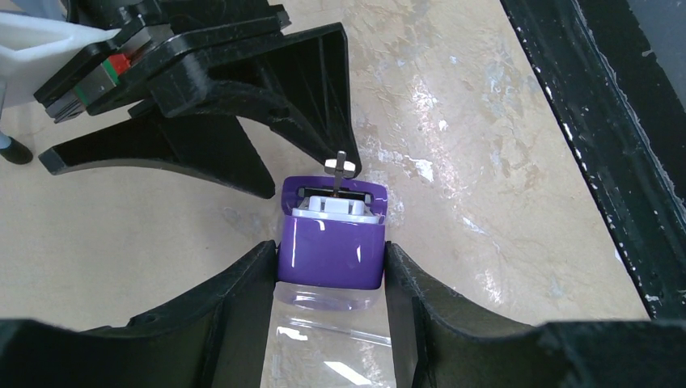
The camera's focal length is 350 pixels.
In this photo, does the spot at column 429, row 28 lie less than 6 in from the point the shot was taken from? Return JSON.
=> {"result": false}
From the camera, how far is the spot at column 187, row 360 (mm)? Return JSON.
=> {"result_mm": 61}
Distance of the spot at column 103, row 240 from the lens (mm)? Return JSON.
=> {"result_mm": 329}
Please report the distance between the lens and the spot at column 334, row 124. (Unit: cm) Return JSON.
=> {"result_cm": 18.1}
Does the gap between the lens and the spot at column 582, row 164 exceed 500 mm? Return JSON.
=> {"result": false}
